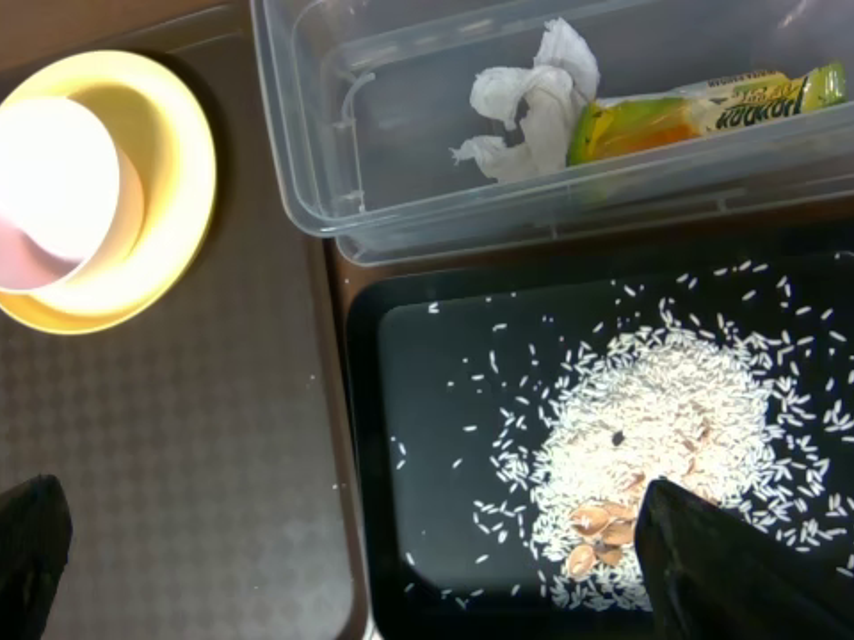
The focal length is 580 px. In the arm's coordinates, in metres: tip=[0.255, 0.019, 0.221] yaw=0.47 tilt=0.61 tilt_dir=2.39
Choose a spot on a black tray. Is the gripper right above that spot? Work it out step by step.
Black tray: at (851, 260)
Where the gripper would land: (443, 439)
Offset right in the picture ≈ 0.197 m
Offset up in the picture ≈ 0.090 m
Picture right, in the arm's axes = (cos(yaw), sin(yaw)) = (cos(0.47), sin(0.47)) = (0.892, 0.453)
Picture up, in the arm's axes = (-sin(yaw), cos(yaw)) = (-0.453, 0.892)
Move = offset right × picture right + offset up × picture up = 0.197 × (0.892, 0.453) + 0.090 × (-0.453, 0.892) = (0.135, 0.170) m
Target = tip + move = (0.255, 0.019) + (0.135, 0.170) = (0.390, 0.189) m
Distance to move = √(0.135² + 0.170²) = 0.217 m
Lined up (within 0.02 m)? 0.217 ≥ 0.02, so no
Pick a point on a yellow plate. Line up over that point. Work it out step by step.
Yellow plate: at (146, 107)
Where the gripper would land: (443, 439)
Offset right in the picture ≈ -0.187 m
Offset up in the picture ≈ 0.208 m
Picture right, in the arm's axes = (cos(yaw), sin(yaw)) = (cos(0.47), sin(0.47)) = (0.892, 0.453)
Picture up, in the arm's axes = (-sin(yaw), cos(yaw)) = (-0.453, 0.892)
Move = offset right × picture right + offset up × picture up = -0.187 × (0.892, 0.453) + 0.208 × (-0.453, 0.892) = (-0.261, 0.101) m
Target = tip + move = (0.255, 0.019) + (-0.261, 0.101) = (-0.006, 0.120) m
Distance to move = √((-0.261)² + 0.101²) = 0.280 m
Already lined up (within 0.02 m)? 0.280 ≥ 0.02, so no
